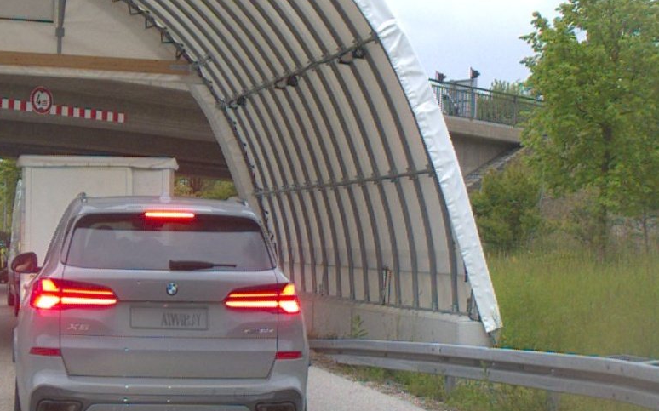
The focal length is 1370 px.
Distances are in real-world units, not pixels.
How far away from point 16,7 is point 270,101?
5446mm

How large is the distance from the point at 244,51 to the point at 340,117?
11.1 feet

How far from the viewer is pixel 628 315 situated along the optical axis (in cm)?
1587

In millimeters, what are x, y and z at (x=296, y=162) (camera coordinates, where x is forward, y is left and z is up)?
(23994, 583, 708)

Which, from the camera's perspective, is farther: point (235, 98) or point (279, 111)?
point (235, 98)

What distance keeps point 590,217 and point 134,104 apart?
1495 cm

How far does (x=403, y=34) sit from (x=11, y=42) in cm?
1096

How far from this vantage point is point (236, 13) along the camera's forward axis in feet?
72.9

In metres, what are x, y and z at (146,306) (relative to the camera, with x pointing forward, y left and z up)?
(8.45, 1.13, -0.60)

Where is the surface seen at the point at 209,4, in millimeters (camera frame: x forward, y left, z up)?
(22885, 2017, 3198)

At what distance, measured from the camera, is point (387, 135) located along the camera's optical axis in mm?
19196

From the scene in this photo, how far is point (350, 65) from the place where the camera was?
1951cm

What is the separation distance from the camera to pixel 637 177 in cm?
2657

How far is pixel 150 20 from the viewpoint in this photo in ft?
85.9

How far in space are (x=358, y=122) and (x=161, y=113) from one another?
2234 cm

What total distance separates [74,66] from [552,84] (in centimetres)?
913

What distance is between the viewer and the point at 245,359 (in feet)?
28.1

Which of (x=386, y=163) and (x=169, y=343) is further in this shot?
(x=386, y=163)

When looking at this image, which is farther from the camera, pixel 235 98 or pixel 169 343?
pixel 235 98

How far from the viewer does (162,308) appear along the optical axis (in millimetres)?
8487

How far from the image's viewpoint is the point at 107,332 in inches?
332

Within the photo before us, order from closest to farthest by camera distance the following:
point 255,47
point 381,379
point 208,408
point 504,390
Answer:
1. point 208,408
2. point 504,390
3. point 381,379
4. point 255,47

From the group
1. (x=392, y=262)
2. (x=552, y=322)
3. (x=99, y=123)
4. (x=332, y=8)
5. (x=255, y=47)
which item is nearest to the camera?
(x=552, y=322)
